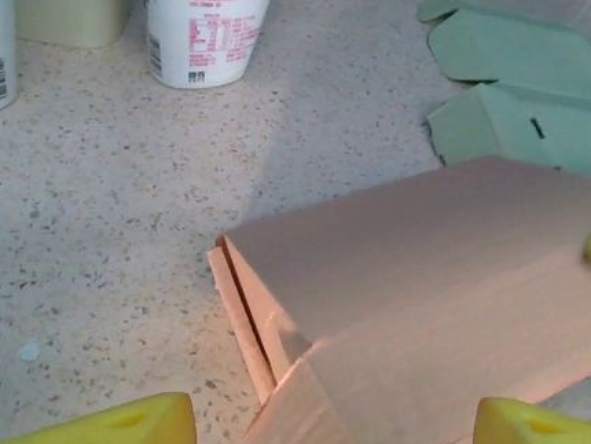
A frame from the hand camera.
Query: In terms of distance to the camera, which is greater: the spot at pixel (242, 29) or the spot at pixel (351, 105)?
Result: the spot at pixel (351, 105)
Query: farther from camera: the spot at pixel (10, 102) or the spot at pixel (267, 290)?
Result: the spot at pixel (10, 102)
Query: Find the depth of the spot at pixel (337, 304). Roughly is fine.
Result: 15 cm
Query: What distance is the spot at pixel (373, 176) from the camera at? Roughly is fine.
Result: 33 cm
Query: i need the depth for the spot at pixel (268, 59)
Roughly is fine.
Result: 39 cm
Query: I'd like to know the distance between the spot at pixel (267, 290) and the spot at pixel (268, 59). Roughly is fine.
Result: 26 cm
Query: How far apart are the spot at pixel (373, 176) and the spot at pixel (10, 102) in real space, point to point? Roughly is fine.
Result: 21 cm
Query: How far are the spot at pixel (337, 304) and the spot at pixel (351, 105) from each other? Roughly is fine.
Result: 25 cm
